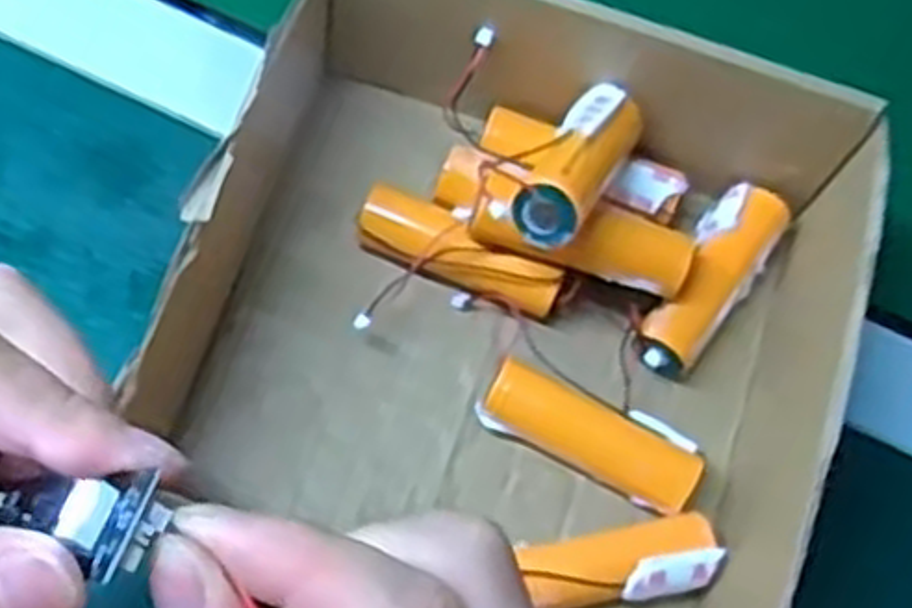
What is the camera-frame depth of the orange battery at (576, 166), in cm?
38.5
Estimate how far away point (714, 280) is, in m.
0.408
